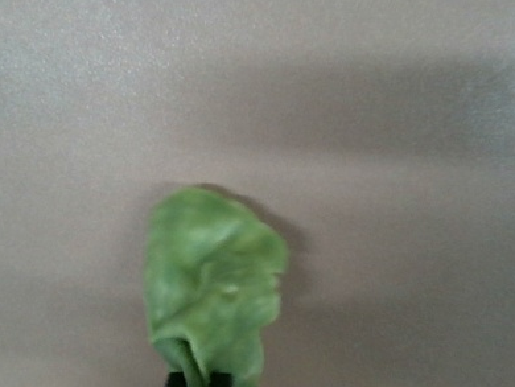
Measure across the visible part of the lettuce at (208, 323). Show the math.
Physical span ≈ 4.3 cm
Opposite edges: (148, 330), (275, 317)
Span in pixels = √((275 - 148)² + (330 - 317)²) = 128 px
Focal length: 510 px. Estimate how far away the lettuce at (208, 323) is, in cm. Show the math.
Distance from the camera = focal length · physical span / span in pixels = 510 · 4.3 / 128 = 17.1 cm
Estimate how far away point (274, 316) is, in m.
0.17
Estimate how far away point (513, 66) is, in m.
0.17
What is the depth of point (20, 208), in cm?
19.5
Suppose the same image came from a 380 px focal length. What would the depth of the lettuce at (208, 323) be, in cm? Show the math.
Distance from the camera = focal length · physical span / span in pixels = 380 · 4.3 / 128 = 12.8 cm
